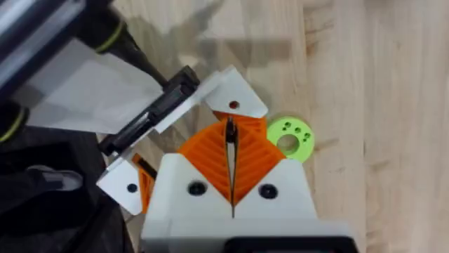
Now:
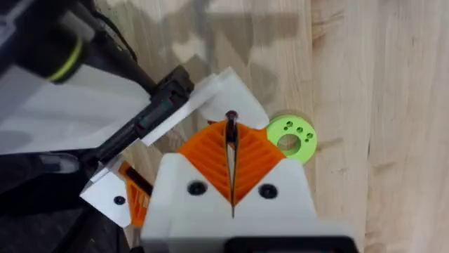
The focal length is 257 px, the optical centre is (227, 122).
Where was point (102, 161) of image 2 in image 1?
[118, 151]
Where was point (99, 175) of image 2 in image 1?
[114, 164]
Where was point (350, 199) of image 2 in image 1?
[349, 199]
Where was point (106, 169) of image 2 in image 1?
[121, 158]
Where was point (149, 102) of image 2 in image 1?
[162, 92]
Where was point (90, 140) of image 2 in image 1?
[111, 125]
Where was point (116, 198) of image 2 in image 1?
[129, 186]
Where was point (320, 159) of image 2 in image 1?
[319, 159]
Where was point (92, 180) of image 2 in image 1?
[108, 169]
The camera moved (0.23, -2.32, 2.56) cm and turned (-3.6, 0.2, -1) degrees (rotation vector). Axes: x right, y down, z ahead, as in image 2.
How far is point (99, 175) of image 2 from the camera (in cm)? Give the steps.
Match in image 1: (114, 164)
Lens distortion: small
Without the rotation = (114, 164) rotated by (3.6, -0.2, 1) degrees = (113, 146)
Disparity in y = 146 - 175 = -29 px
Pixels from centre = 146 - 122 = 24 px
Depth = (focal length * move down - pixels from centre * move ahead) / disparity = (257 * (-2.32) - 24 * 2.56) / (-29) = (-596.24 - 61.44) / (-29) = -657.68 / (-29) = 22.7 cm
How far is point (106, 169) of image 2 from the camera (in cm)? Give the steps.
Match in image 1: (121, 158)
Lens distortion: small
Without the rotation = (121, 158) rotated by (3.6, -0.2, 1) degrees = (120, 140)
Disparity in y = 140 - 169 = -29 px
Pixels from centre = 140 - 122 = 18 px
Depth = (focal length * move down - pixels from centre * move ahead) / disparity = (257 * (-2.32) - 18 * 2.56) / (-29) = (-596.24 - 46.08) / (-29) = -642.32 / (-29) = 22.1 cm
